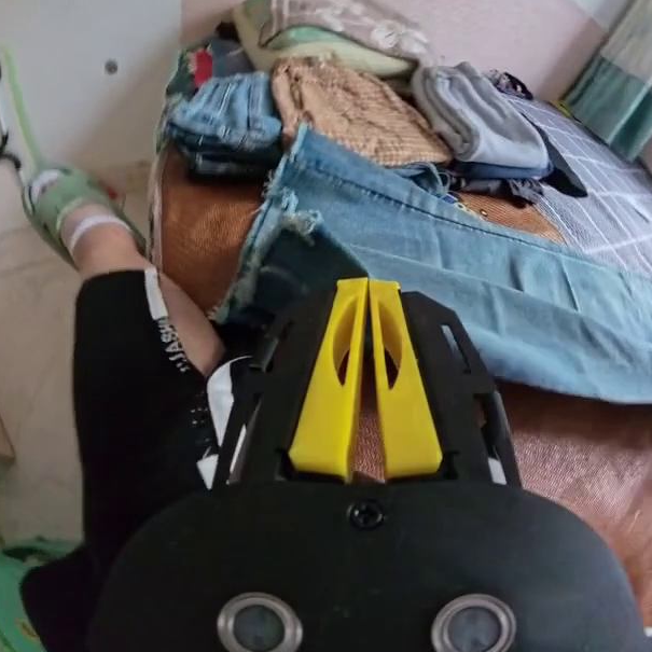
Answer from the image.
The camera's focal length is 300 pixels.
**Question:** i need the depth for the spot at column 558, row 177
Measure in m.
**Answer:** Estimated at 0.679 m.

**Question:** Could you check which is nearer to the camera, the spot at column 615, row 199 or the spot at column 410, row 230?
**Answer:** The spot at column 410, row 230, I think.

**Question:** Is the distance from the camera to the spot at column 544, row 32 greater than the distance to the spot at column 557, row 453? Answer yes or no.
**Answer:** Yes.

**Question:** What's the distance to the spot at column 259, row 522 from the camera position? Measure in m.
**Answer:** The camera is 0.053 m from the spot at column 259, row 522.

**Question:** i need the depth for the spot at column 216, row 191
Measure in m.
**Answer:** Roughly 0.454 m.

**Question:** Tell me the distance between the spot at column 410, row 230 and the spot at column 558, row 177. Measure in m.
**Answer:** Roughly 0.668 m.

